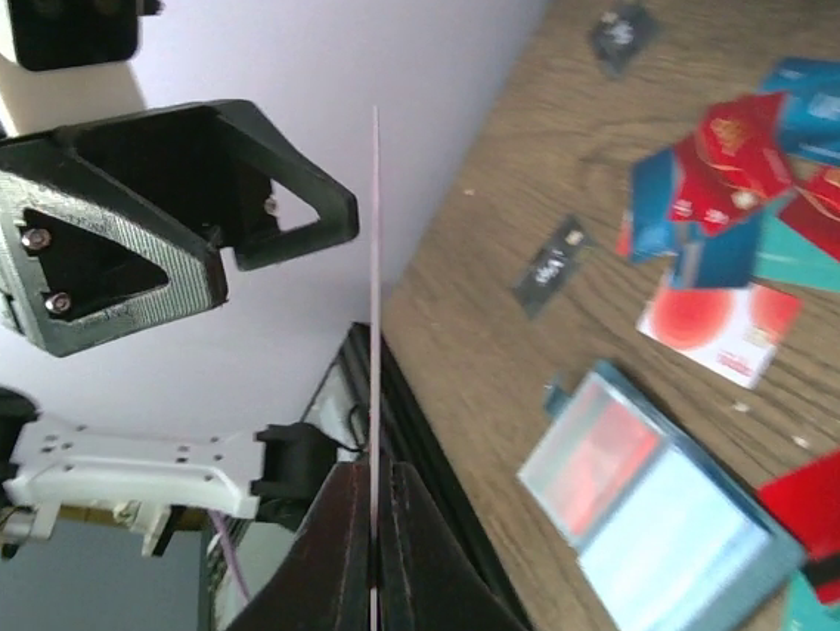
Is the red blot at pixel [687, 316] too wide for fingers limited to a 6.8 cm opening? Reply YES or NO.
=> NO
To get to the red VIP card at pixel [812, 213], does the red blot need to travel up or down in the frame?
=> up
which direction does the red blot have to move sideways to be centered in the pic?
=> left
